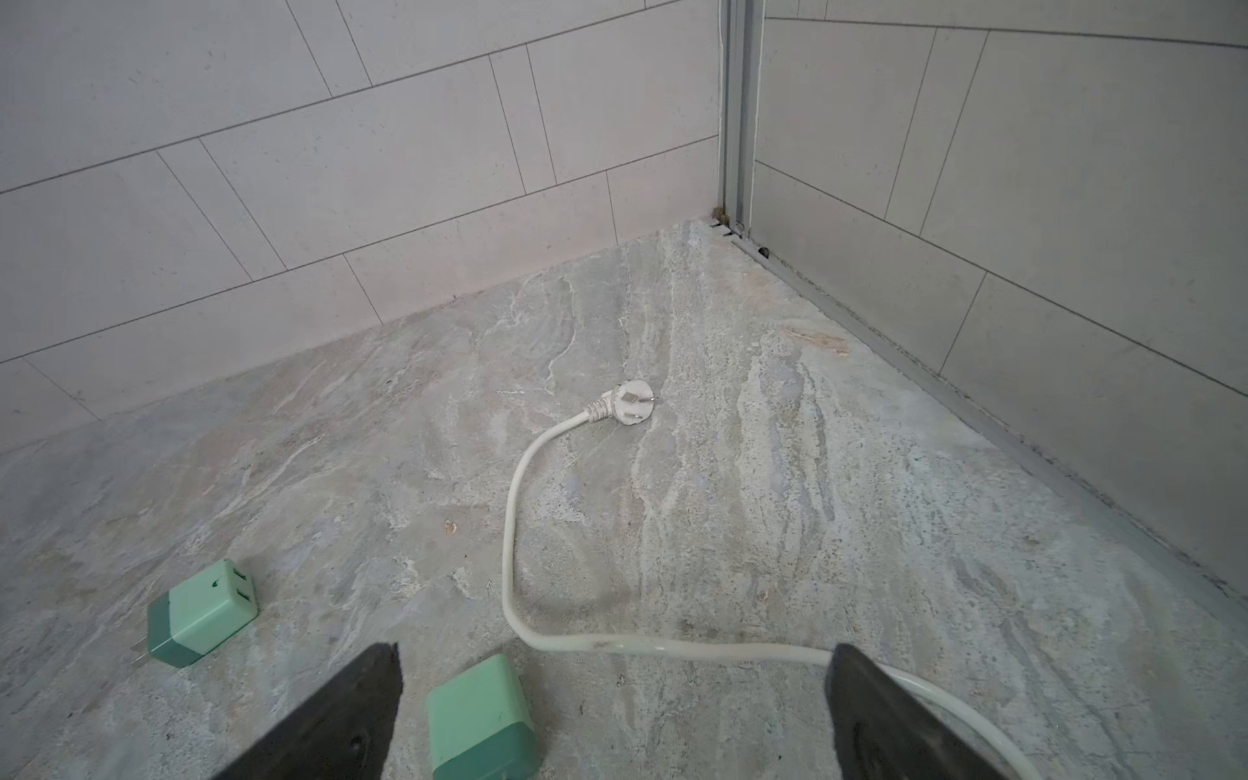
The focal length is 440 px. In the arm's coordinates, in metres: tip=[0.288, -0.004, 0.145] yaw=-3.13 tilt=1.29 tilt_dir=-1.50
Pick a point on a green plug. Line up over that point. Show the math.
Green plug: at (483, 738)
Where the gripper would land: below the image
Gap right in the image ≈ -0.074 m
Gap up in the image ≈ 0.018 m
Image right, in the arm's axes = (cos(yaw), sin(yaw)) = (cos(-3.13), sin(-3.13)) = (-1.000, -0.012)
Image up, in the arm's axes = (-sin(yaw), cos(yaw)) = (0.012, -1.000)
Move = gap right * image right + gap up * image up = -0.074 * (-1.000, -0.012) + 0.018 * (0.012, -1.000) = (0.074, -0.017) m
Target = tip + move = (0.288, -0.004) + (0.074, -0.017) = (0.362, -0.021) m
Distance to move = sqrt(0.074^2 + (-0.017)^2) = 0.076 m
Already lined up (within 0.02 m)? 0.076 >= 0.02, so no
